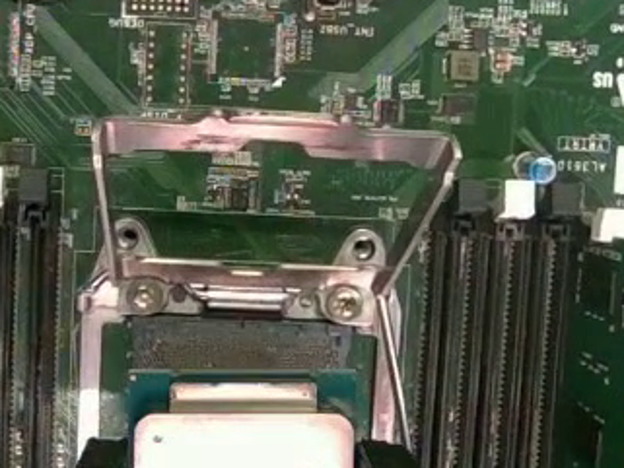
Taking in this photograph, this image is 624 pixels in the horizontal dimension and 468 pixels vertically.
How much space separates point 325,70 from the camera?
0.600 feet

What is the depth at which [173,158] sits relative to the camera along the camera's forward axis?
180 mm

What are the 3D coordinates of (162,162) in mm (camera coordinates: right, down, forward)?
(-35, -17, 179)

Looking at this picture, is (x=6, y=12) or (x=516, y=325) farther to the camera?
(x=516, y=325)

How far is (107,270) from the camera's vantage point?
0.171 m

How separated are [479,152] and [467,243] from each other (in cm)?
2.2

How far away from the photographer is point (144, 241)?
18.0cm

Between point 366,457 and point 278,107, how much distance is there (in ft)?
0.267

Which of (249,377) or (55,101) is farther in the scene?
(55,101)

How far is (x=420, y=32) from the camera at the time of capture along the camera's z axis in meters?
0.185

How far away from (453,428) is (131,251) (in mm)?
89

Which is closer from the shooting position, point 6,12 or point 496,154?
point 6,12

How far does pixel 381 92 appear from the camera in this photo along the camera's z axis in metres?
0.186

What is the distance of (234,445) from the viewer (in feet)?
0.476

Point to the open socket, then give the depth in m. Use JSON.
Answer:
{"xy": [245, 352], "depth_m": 0.154}

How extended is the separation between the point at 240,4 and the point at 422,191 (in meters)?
0.060

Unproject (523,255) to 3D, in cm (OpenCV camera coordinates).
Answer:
(4.9, 0.5, 19.1)

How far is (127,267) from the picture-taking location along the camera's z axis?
0.583ft
